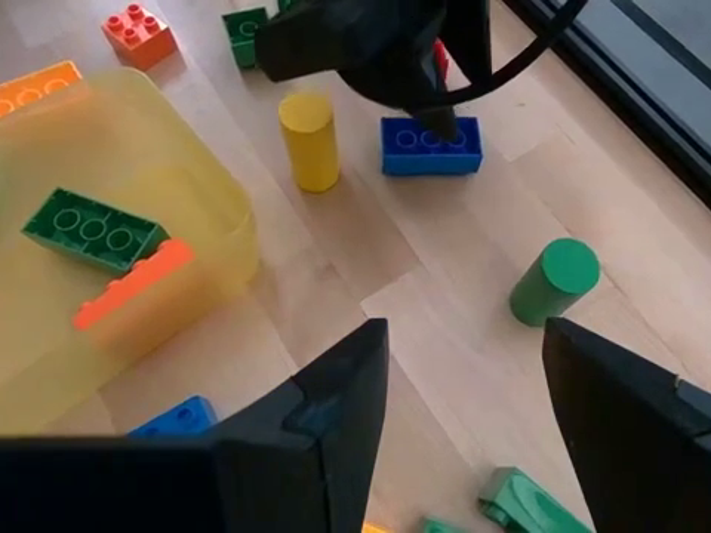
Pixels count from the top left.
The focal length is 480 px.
### What is the forward (approach-axis) distance from the jaw tips to the upright yellow plastic cylinder at (310, 141)?
(a) 13.8 inches
(b) 6.9 inches
(c) 27.5 inches
b

### Is the upright yellow plastic cylinder at (310, 141) on the left or right of the gripper as seen in the photo?
(a) left
(b) right
a

### The green studded bar, left or right of the fingertips, and how much?
(a) right 7.6 inches
(b) left 7.6 inches
b

### What's the range from the camera to the green studded bar?
(a) 19.4 inches
(b) 10.5 inches
b

### Is the fingertip distance to the upright green cylinder at (554, 282) shorter than 2.5 inches?
(a) Yes
(b) No
b

